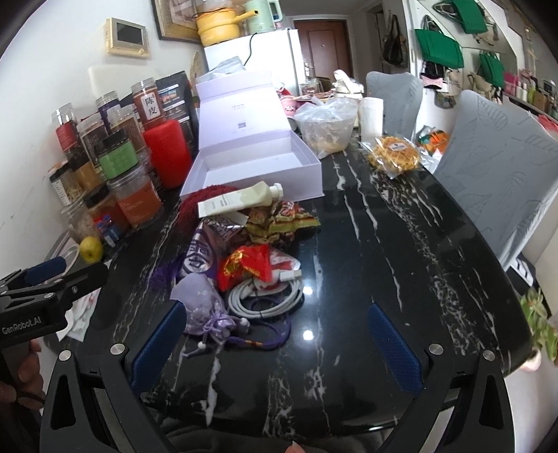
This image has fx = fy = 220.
How far does the camera sit from the purple foil bag near 200,254, in centimeters? Round it. Answer in a sentence.

The estimated depth of the purple foil bag near 200,254 from the camera is 23 cm.

How far does the camera sit from the red pouch near 246,264, in centimeters? Round it. Answer in a sentence.

The estimated depth of the red pouch near 246,264 from the camera is 21 cm.

How far does the camera sit from the cream tube near 239,202, in centimeters? Round it. Answer in a sentence.

The estimated depth of the cream tube near 239,202 from the camera is 24 cm.

How far does the camera sit from the waffle pack near 394,157, in centimeters? Round it. Answer in a sentence.

The estimated depth of the waffle pack near 394,157 from the camera is 34 cm.

How far does the camera sit from the snack wrapper near 278,222, in centimeters? Round it. Answer in a sentence.

The estimated depth of the snack wrapper near 278,222 from the camera is 24 cm.

